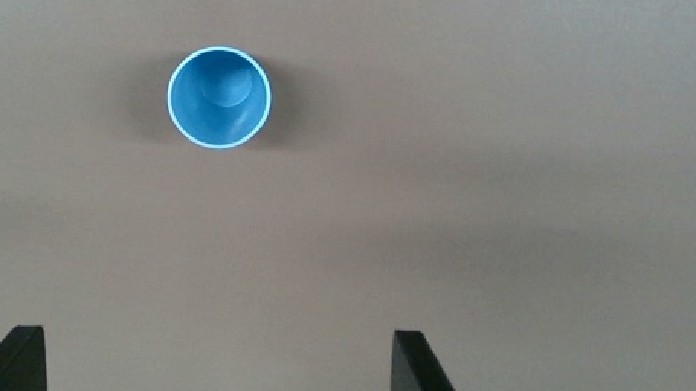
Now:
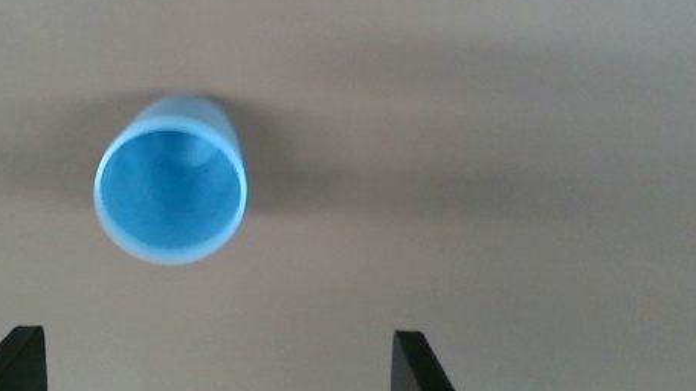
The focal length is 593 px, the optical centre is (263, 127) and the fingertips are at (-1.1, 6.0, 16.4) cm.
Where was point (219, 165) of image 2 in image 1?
[250, 97]
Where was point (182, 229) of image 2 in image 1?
[223, 134]
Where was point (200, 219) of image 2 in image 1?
[236, 128]
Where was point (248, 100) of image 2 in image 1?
[274, 55]
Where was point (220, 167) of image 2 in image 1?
[251, 102]
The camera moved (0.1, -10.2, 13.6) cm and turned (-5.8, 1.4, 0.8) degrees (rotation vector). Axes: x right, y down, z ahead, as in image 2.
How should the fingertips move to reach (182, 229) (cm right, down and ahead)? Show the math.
Match in image 1: (223, 134)
Lens distortion: small
Without the rotation = (223, 134) rotated by (5.8, -1.4, -0.8) degrees = (208, 74)
Parallax in y = 74 - 229 = -155 px
Pixels from centre = 74 - 127 = -53 px
Depth = (focal length * move down - pixels from centre * move ahead) / parallax = (593 * (-10.2) - (-53) * 13.6) / (-155) = (-6048.6 - (-720.8)) / (-155) = -5327.8 / (-155) = 34.4 cm
Right of the camera = (x - centre x) * depth / focal length = (182 - 263) * 34.4 / 593 = -4.7 cm
Down from the camera = (y - centre y) * depth / focal length = (229 - 127) * 34.4 / 593 = 5.9 cm
From the fingertips = (right, down, depth) - fingertips = (-4.7, 5.9, 34.4) - (-1.1, 6.0, 16.4) = (-3.6, -0.1, 18.0) cm
Between the fingers? no
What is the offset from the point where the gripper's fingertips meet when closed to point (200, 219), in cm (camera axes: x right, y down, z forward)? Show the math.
Match in image 1: (236, 128)
Lens distortion: small
Without the rotation = (236, 128) rotated by (5.8, -1.4, -0.8) degrees = (221, 68)
Parallax in y = 68 - 219 = -151 px
Pixels from centre = 68 - 127 = -59 px
Depth = (focal length * move down - pixels from centre * move ahead) / parallax = (593 * (-10.2) - (-59) * 13.6) / (-151) = (-6048.6 - (-802.4)) / (-151) = -5246.2 / (-151) = 34.7 cm
Right of the camera = (x - centre x) * depth / focal length = (200 - 263) * 34.7 / 593 = -3.7 cm
Down from the camera = (y - centre y) * depth / focal length = (219 - 127) * 34.7 / 593 = 5.4 cm
From the fingertips = (right, down, depth) - fingertips = (-3.7, 5.4, 34.7) - (-1.1, 6.0, 16.4) = (-2.6, -0.6, 18.3) cm
Between the fingers? no
